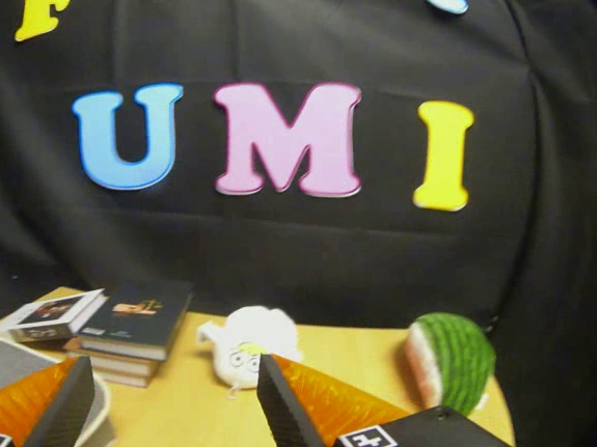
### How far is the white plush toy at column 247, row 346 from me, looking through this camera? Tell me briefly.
0.545 m, roughly.

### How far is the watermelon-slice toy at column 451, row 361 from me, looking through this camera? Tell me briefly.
0.464 m, roughly.

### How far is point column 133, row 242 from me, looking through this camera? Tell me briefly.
0.885 m, roughly.

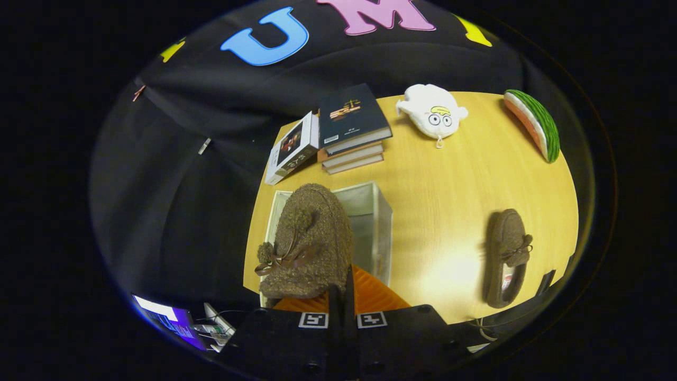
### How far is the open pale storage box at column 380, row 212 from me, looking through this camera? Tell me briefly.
0.237 m, roughly.

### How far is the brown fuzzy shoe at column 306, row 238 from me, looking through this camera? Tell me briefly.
0.128 m, roughly.

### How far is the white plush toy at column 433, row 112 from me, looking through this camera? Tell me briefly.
0.335 m, roughly.

